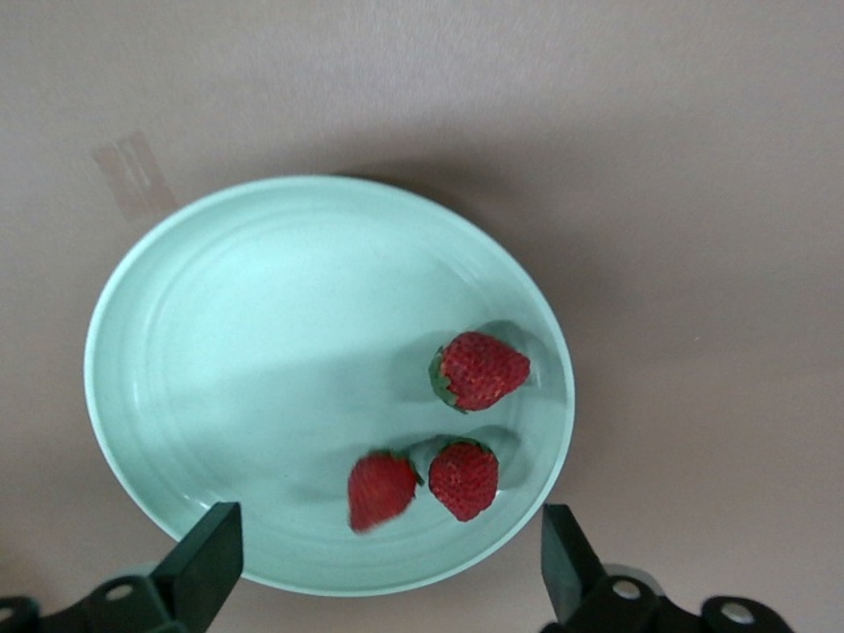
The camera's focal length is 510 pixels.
the plate at 268,330, width
Answer in cm.
19.4
How wide should I open the fingers to get around the small red strawberry at 385,478 in cm?
3.3
Camera-to-small red strawberry at 385,478 range in cm?
22.9
